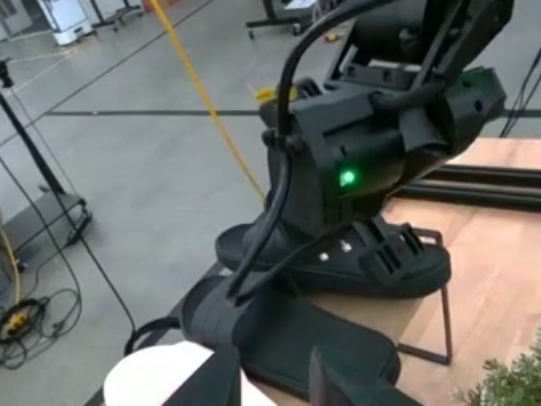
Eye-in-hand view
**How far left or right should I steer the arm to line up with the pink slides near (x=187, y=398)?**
left by 1.6 centimetres

